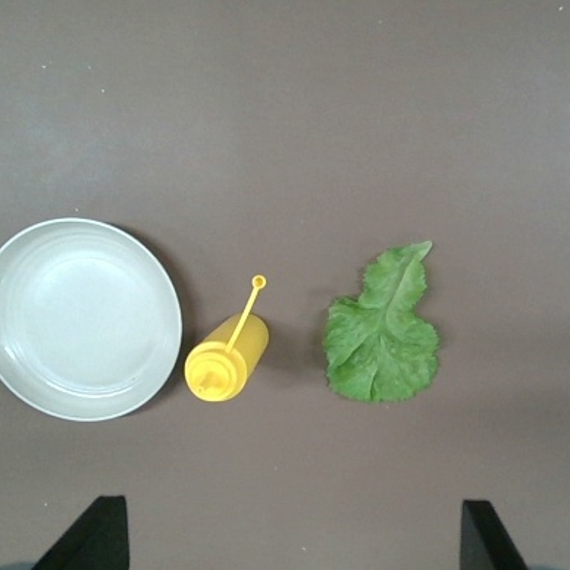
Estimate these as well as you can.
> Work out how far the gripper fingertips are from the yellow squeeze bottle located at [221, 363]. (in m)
About 0.263 m
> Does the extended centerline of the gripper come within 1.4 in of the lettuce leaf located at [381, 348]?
No
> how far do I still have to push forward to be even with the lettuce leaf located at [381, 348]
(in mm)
About 391 mm
